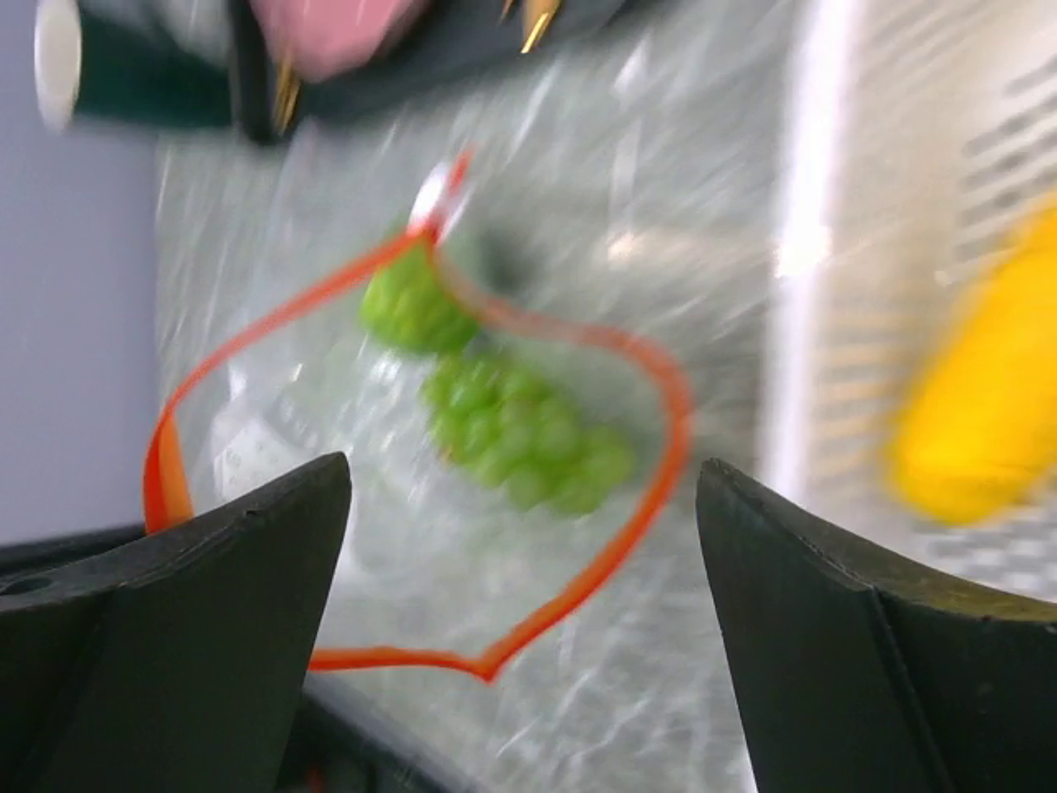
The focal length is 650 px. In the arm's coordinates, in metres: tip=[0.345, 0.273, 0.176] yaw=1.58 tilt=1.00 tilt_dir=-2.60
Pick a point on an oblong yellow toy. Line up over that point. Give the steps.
Oblong yellow toy: pixel (975, 445)
Spot straight below the gripper: (767, 417)
Error right in the picture ≈ 0.079 m
Error up in the picture ≈ 0.000 m
Picture right, in the arm's axes = (cos(yaw), sin(yaw)) = (cos(1.58), sin(1.58)) = (-0.009, 1.000)
Picture up, in the arm's axes = (-sin(yaw), cos(yaw)) = (-1.000, -0.009)
Move = error right × picture right + error up × picture up = 0.079 × (-0.009, 1.000) + 0.000 × (-1.000, -0.009) = (-0.001, 0.079) m
New position = tip + move = (0.345, 0.273) + (-0.001, 0.079) = (0.344, 0.352) m
Distance to move = √((-0.001)² + 0.079²) = 0.079 m
Lined up to begin with (within 0.02 m)? 0.079 ≥ 0.02, so no
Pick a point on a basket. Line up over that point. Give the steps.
Basket: pixel (922, 136)
Spot straight below the gripper: (767, 417)
Error right in the picture ≈ 0.056 m
Error up in the picture ≈ 0.105 m
Picture right, in the arm's axes = (cos(yaw), sin(yaw)) = (cos(1.58), sin(1.58)) = (-0.009, 1.000)
Picture up, in the arm's axes = (-sin(yaw), cos(yaw)) = (-1.000, -0.009)
Move = error right × picture right + error up × picture up = 0.056 × (-0.009, 1.000) + 0.105 × (-1.000, -0.009) = (-0.106, 0.055) m
New position = tip + move = (0.345, 0.273) + (-0.106, 0.055) = (0.239, 0.328) m
Distance to move = √((-0.106)² + 0.055²) = 0.119 m
Lined up to begin with (within 0.02 m)? 0.119 ≥ 0.02, so no
